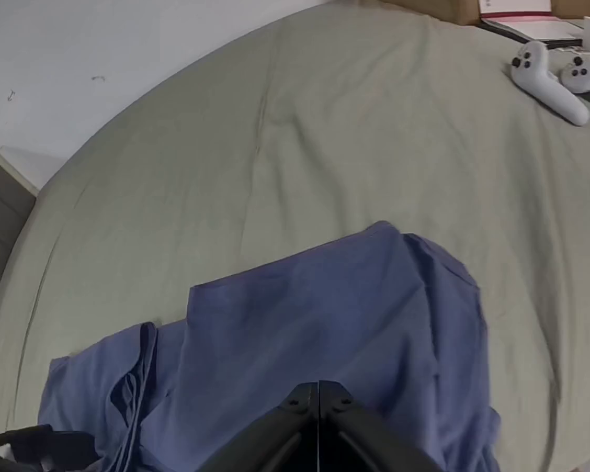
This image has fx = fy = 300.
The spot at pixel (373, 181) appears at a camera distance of 25.4 cm.
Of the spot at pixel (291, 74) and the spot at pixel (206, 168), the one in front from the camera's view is the spot at pixel (206, 168).
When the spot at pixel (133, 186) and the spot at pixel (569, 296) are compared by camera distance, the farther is the spot at pixel (133, 186).
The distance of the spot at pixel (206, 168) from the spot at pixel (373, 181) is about 22.6 cm.
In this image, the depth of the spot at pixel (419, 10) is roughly 51.7 cm.
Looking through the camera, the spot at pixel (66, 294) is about 36.9 cm away.
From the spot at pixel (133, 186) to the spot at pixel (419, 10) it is 69.7 cm.
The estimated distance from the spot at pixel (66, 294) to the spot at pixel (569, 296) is 58.6 cm.
